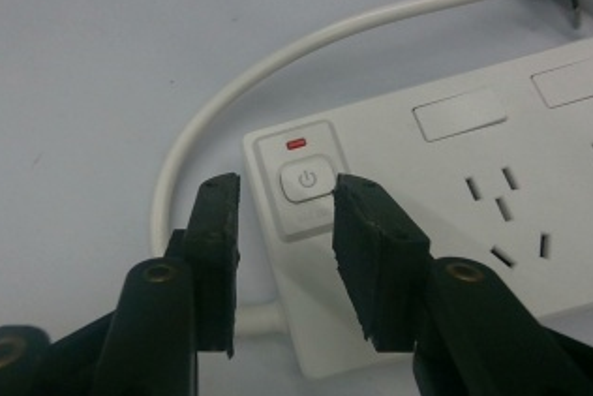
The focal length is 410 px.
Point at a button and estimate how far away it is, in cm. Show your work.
Position in the image: (308, 177)
Opposite edges: (281, 186), (333, 171)
Span in pixels = sqrt((333 - 281)^2 + (186 - 171)^2) = 54 px
Actual span: about 1.9 cm
Depth = focal length * actual span / span in pixels = 410 * 1.9 / 54 = 14.4 cm
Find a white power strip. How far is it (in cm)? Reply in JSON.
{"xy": [503, 149], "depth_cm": 13.8}
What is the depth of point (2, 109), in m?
0.19
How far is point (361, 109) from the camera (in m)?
0.15
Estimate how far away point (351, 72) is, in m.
0.18
